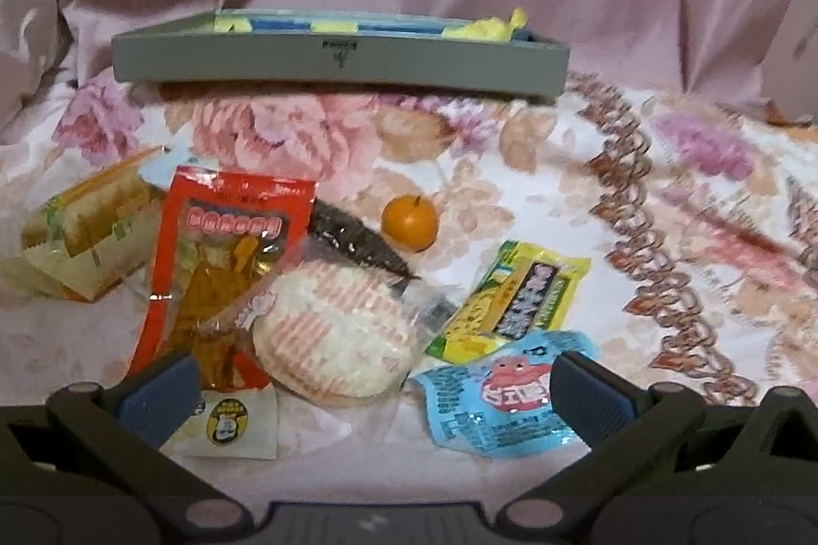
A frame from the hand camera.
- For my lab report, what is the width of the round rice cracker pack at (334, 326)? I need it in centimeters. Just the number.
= 7.2
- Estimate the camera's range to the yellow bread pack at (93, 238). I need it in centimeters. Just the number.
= 26.1
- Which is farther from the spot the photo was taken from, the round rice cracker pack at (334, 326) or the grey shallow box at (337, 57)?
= grey shallow box
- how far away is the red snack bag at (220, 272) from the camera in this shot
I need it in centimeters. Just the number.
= 26.3
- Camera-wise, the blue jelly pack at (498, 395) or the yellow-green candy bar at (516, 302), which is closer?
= blue jelly pack
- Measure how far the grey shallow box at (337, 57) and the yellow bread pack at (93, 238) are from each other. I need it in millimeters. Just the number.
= 205
